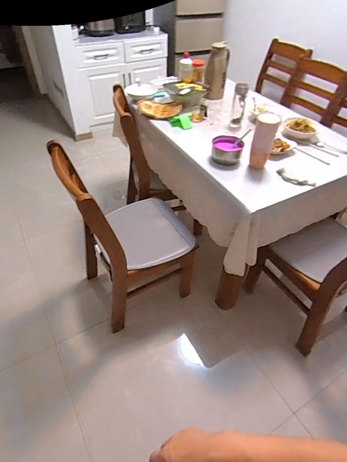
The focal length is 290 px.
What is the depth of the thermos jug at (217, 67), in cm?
166.6
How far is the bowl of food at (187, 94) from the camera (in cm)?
165.3
